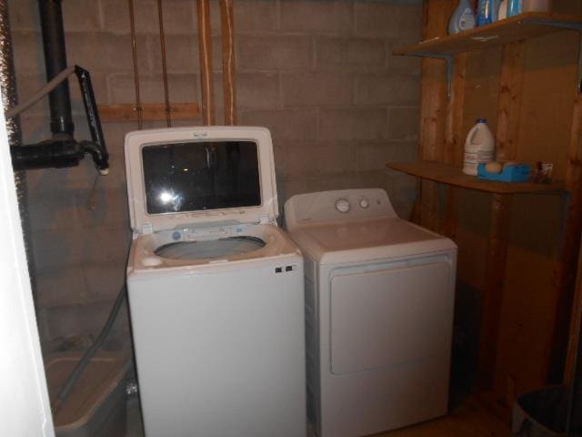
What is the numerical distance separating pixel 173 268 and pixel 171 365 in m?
0.35

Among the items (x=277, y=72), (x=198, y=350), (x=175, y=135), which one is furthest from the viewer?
(x=277, y=72)

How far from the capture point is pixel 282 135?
89.0 inches

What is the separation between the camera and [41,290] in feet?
6.93

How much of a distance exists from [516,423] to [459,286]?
0.92m

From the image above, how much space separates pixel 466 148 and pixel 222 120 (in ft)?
3.78

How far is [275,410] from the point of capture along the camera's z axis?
1667 millimetres

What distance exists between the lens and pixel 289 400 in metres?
1.68

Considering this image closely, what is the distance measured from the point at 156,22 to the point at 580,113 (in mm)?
1778

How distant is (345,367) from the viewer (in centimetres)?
176

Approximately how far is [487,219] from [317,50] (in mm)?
1183

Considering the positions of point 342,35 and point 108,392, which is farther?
point 342,35

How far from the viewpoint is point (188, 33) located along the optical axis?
2.05 metres

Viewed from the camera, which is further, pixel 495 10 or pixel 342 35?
pixel 342 35

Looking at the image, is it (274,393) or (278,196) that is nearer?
(274,393)

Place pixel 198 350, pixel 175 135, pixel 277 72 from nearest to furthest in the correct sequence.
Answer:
pixel 198 350 → pixel 175 135 → pixel 277 72

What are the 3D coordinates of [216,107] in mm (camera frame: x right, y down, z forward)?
(-367, -547, 2152)

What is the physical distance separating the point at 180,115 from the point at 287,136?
0.55 meters

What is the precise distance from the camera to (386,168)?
245cm

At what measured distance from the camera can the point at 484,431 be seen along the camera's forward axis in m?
1.90

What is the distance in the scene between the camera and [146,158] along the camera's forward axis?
179 cm

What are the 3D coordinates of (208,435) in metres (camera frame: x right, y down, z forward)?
(-0.30, 0.80, 1.61)

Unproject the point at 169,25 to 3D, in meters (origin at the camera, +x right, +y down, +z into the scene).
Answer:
(-0.57, -0.90, 2.03)
